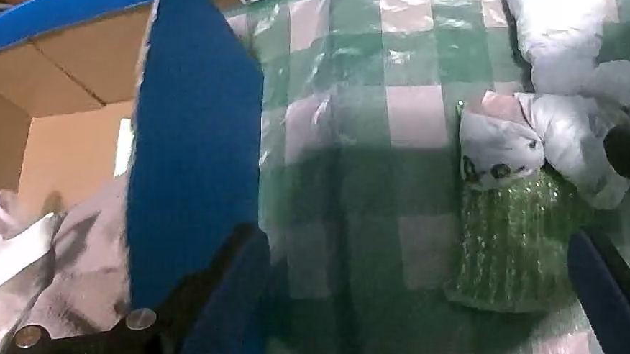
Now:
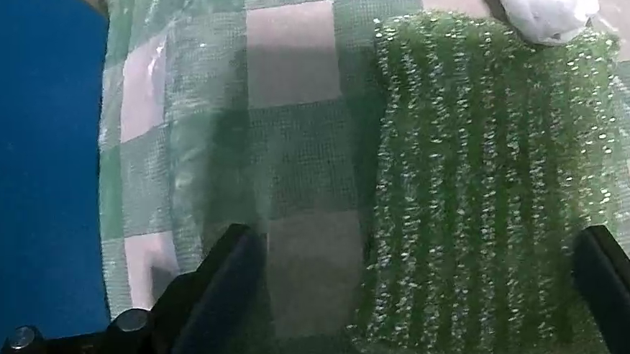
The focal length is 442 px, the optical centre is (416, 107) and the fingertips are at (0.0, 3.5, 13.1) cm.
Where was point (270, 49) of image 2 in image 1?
[402, 112]
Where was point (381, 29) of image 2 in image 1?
[471, 105]
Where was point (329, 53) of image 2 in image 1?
[440, 118]
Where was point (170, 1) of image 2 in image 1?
[330, 72]
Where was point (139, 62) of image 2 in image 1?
[301, 109]
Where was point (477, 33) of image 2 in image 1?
[526, 111]
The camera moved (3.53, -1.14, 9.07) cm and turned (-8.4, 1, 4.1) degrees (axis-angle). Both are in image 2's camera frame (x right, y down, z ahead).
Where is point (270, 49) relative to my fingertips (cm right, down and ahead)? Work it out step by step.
In image 1: (402, 112)
Lens distortion: small
With the camera's turn undone = (402, 112) rotated by (8.4, -1, -4.1) degrees = (392, 48)
Disparity in x = 392 - 270 = 122 px
Pixels from centre = 392 - 416 = -24 px
Depth = (focal length × move right - pixels from centre × move ahead) / disparity = (442 × 3.53 - (-24) × 9.07) / 122 = (1560.26 - (-217.68)) / 122 = 1777.94 / 122 = 14.6 cm
Right of the camera ≈ -5.1 cm
Down from the camera ≈ -2.0 cm
Offset = (right, down, depth) - fingertips = (-5.1, -2.0, 14.6) - (0.0, 3.5, 13.1) = (-5.1, -5.5, 1.5) cm
Between the fingers? no
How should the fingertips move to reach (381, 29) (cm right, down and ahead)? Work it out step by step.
In image 1: (471, 105)
Lens distortion: small
With the camera's turn undone = (471, 105) rotated by (8.4, -1, -4.1) degrees = (461, 36)
Disparity in x = 461 - 381 = 80 px
Pixels from centre = 461 - 416 = 45 px
Depth = (focal length × move right - pixels from centre × move ahead) / disparity = (442 × 3.53 - 45 × 9.07) / 80 = (1560.26 - 408.15) / 80 = 1152.11 / 80 = 14.4 cm
Right of the camera = (x - centre x) × depth / focal length = (381 - 416) × 14.4 / 442 = -1.1 cm
Down from the camera = (y - centre y) × depth / focal length = (29 - 107) × 14.4 / 442 = -2.5 cm
Offset = (right, down, depth) - fingertips = (-1.1, -2.5, 14.4) - (0.0, 3.5, 13.1) = (-1.1, -6.0, 1.3) cm
Between the fingers? no
